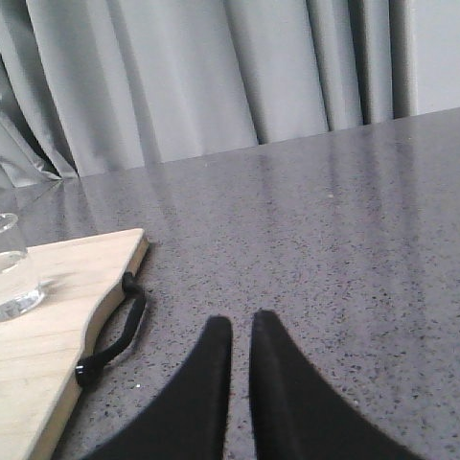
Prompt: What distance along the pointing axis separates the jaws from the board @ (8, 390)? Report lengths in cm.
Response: The forward offset of the board @ (8, 390) from the gripper's fingertips along the gripper's pointing direction is 10.3 cm.

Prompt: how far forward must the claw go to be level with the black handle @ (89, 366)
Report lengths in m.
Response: Along the gripper's pointing direction, the black handle @ (89, 366) lies ahead of the fingertips by 0.120 m.

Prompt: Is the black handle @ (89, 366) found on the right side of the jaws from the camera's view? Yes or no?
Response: No

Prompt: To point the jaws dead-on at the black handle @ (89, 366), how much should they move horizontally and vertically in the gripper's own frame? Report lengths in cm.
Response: Aligning the claw with the black handle @ (89, 366) in gripper coordinates takes 8.6 cm to the left and 9.8 cm down.

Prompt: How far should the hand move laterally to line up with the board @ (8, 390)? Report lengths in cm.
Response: In the left-right direction, the board @ (8, 390) is displaced from the claw by 12.3 cm to the left.

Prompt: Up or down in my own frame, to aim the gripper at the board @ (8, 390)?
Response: In the gripper frame, pointing straight at the board @ (8, 390) requires the gripper to move down.

